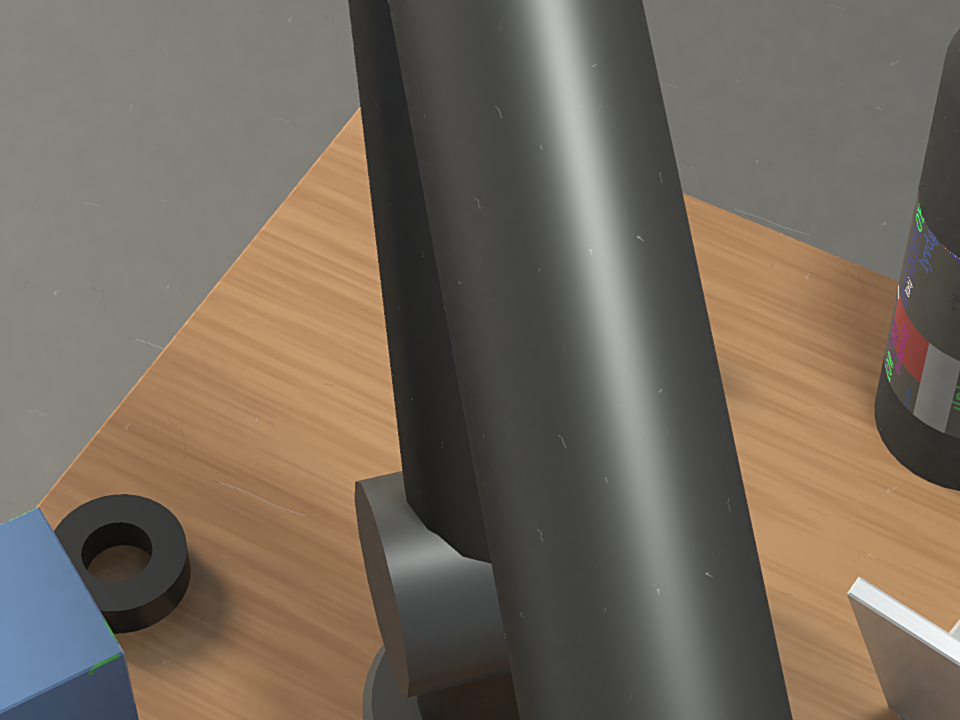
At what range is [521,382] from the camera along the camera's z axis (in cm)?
61.8

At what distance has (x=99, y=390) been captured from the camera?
2189 millimetres

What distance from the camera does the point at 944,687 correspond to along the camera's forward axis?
97.4 centimetres

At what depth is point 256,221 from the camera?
7.568 feet

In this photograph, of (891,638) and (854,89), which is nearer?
(891,638)

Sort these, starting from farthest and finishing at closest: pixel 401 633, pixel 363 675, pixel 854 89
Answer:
1. pixel 854 89
2. pixel 363 675
3. pixel 401 633

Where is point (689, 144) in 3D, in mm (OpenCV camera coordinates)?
(195, -200, 2364)

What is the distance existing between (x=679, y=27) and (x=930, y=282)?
1.391m

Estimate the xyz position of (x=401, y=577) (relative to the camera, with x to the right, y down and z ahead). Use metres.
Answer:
(-0.029, 0.081, 0.947)

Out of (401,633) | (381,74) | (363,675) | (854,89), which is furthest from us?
(854,89)

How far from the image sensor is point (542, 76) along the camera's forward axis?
63.1 centimetres

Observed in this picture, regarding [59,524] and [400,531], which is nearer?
[400,531]

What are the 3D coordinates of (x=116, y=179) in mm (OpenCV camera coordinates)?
(-334, -166, 2338)

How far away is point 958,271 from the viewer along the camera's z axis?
1.076 metres

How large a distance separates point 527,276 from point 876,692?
55.1cm

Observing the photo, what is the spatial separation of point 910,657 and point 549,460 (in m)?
0.392

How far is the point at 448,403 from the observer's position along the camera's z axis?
0.906 metres

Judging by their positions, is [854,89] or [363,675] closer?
[363,675]

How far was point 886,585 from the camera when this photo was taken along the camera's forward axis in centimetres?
115.4

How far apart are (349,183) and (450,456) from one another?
406mm

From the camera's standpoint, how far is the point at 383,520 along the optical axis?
95.6cm

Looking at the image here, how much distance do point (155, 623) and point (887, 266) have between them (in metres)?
1.258

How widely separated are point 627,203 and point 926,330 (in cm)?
51.8
